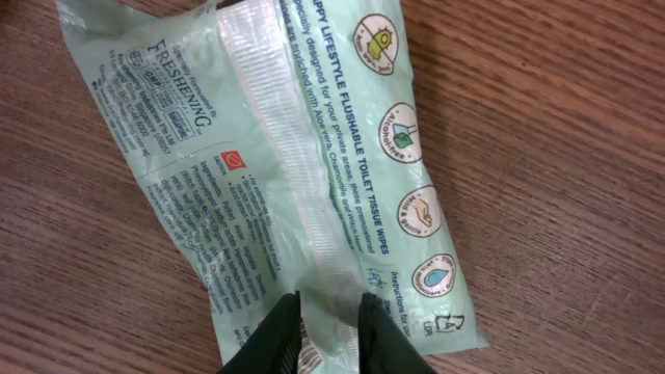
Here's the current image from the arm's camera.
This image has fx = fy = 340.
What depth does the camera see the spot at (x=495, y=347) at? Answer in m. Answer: Around 0.116 metres.
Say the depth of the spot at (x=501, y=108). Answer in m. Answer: 0.103 metres, roughly.
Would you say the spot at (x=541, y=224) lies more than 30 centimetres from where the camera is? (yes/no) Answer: no
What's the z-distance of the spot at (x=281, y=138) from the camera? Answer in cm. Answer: About 8.9 centimetres.
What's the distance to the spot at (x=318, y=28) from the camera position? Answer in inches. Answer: Somewhere near 2.9 inches.
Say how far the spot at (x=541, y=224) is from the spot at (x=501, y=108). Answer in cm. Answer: Estimated: 4.0 centimetres.
